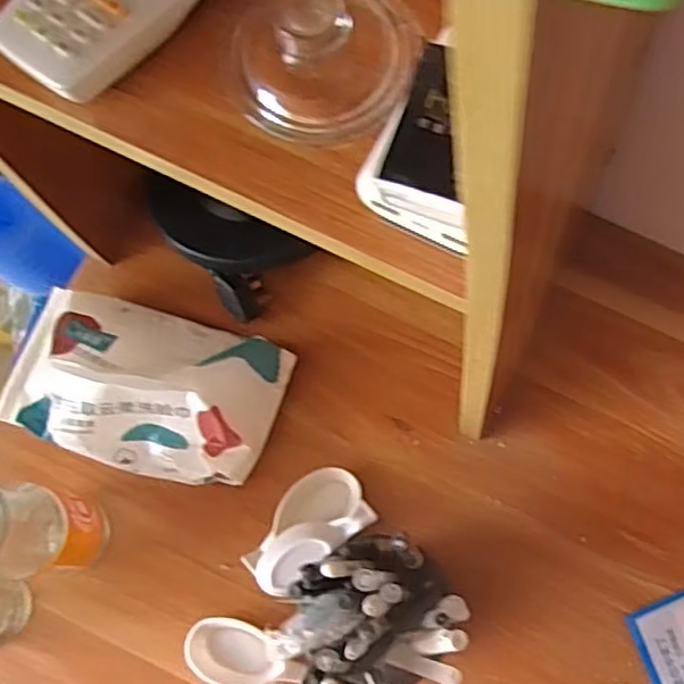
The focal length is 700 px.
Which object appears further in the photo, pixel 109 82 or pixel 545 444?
pixel 545 444

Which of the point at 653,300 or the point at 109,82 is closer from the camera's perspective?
the point at 109,82

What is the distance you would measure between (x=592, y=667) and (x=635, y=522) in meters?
0.107

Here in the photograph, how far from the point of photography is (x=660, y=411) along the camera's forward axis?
0.483 meters

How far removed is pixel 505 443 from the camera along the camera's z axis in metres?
0.495

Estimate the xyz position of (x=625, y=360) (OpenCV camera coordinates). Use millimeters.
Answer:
(217, 14, 505)

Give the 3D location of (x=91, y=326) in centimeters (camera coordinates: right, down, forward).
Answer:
(-16.8, -0.7, 53.2)

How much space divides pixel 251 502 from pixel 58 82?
11.27 inches

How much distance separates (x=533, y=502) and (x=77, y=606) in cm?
33.3

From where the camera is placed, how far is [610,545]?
0.460 meters

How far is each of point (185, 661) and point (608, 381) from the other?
0.359 metres

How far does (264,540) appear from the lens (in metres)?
0.494

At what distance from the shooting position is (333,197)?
318 mm

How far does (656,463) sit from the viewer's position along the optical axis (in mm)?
473

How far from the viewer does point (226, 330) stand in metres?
0.549

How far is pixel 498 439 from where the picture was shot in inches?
19.53

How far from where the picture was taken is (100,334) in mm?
530

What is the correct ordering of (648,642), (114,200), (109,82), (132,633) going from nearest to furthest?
(109,82)
(648,642)
(132,633)
(114,200)

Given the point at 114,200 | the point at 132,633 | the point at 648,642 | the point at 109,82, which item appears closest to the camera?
the point at 109,82

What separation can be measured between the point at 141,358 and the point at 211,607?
0.181 meters

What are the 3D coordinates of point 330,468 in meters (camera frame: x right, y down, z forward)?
(-0.007, 0.092, 0.503)

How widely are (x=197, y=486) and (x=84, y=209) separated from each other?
211mm

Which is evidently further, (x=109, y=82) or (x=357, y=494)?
(x=357, y=494)
